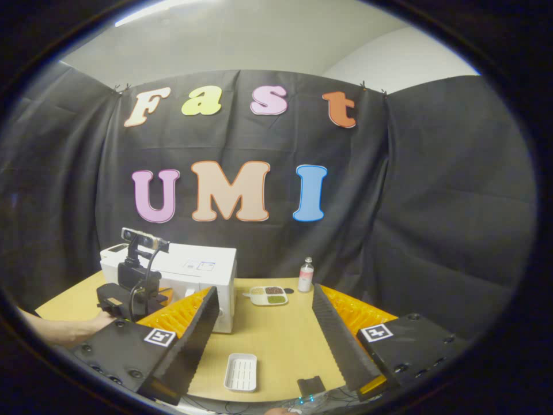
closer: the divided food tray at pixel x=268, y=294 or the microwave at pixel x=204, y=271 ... The microwave
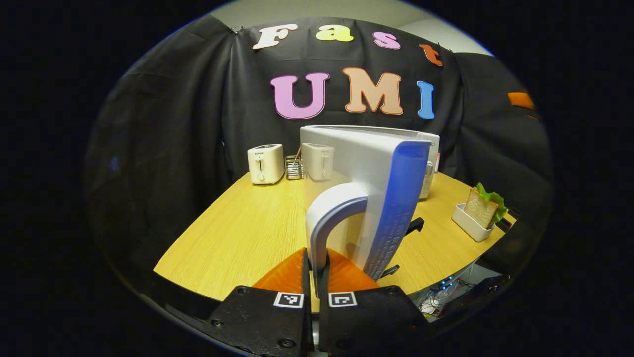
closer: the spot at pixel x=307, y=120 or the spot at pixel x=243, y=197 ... The spot at pixel x=243, y=197
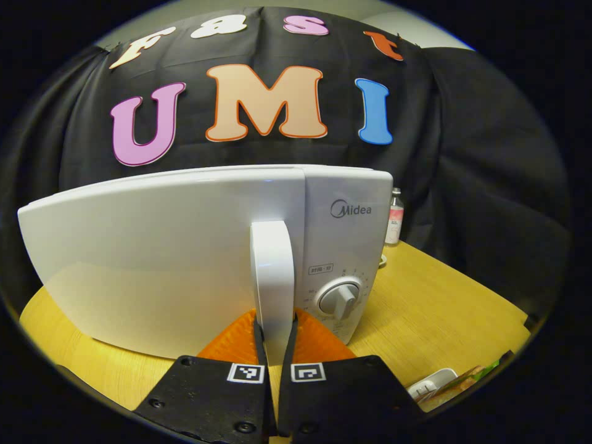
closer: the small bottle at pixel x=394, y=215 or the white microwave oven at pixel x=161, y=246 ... The white microwave oven
